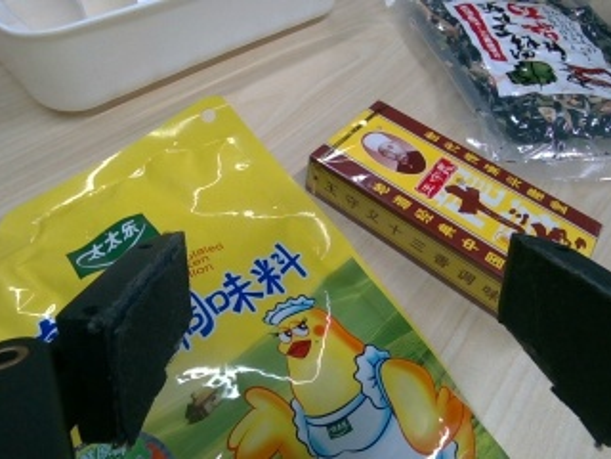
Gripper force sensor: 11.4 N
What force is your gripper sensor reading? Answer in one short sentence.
My gripper force sensor reads 11.4 N.
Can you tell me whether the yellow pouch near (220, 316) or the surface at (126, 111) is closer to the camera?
The yellow pouch near (220, 316).
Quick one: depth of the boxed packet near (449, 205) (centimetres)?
Approx. 17.7 centimeters.
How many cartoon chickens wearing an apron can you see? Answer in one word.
One
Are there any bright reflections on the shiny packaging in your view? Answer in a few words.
Yes, bright glare spots
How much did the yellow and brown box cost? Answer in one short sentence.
I can't tell its price from the photo.
